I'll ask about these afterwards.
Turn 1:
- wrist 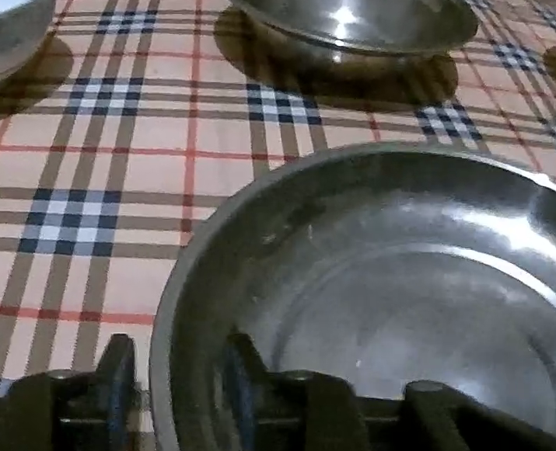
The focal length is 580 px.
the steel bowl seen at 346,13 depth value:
39 centimetres.
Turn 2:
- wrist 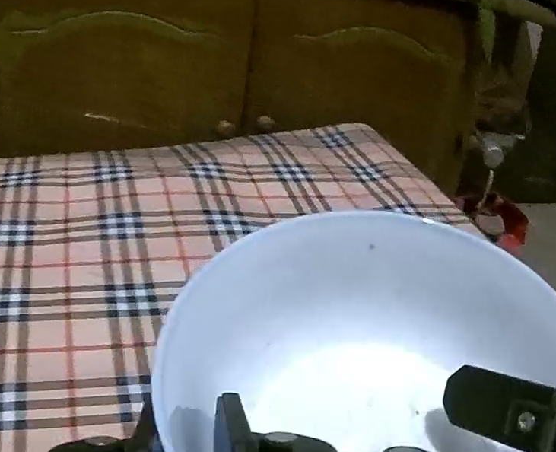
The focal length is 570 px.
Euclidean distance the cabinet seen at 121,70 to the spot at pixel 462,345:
62 centimetres.
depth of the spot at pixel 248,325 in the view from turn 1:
20 centimetres.
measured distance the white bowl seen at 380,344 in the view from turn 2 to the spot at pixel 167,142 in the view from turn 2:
62 centimetres.
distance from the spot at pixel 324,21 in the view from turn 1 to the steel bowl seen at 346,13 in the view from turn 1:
2 centimetres.
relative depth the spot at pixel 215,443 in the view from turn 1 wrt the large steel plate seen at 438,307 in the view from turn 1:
-6 centimetres.
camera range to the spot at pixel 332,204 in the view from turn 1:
24 centimetres.
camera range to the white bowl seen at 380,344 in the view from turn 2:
20 centimetres.
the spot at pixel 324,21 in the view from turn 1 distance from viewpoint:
39 centimetres.
